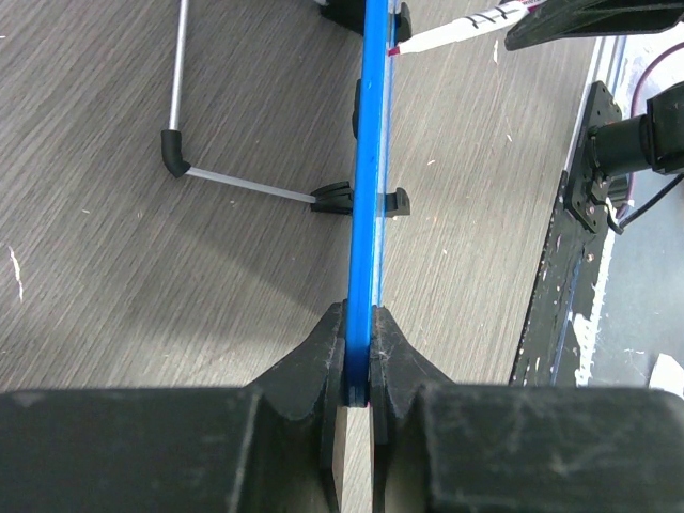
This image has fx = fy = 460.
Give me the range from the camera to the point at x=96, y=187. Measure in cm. About 24.3 cm.
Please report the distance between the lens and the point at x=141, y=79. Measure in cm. About 26.1 cm.
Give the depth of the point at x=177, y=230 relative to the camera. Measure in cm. About 26.5 cm.
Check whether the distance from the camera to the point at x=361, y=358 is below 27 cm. Yes.
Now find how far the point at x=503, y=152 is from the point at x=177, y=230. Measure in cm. About 33.0 cm.
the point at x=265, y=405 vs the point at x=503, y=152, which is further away The point at x=503, y=152.
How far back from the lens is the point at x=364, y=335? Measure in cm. About 11.1 cm.
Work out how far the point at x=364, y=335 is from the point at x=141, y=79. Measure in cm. About 22.3 cm.
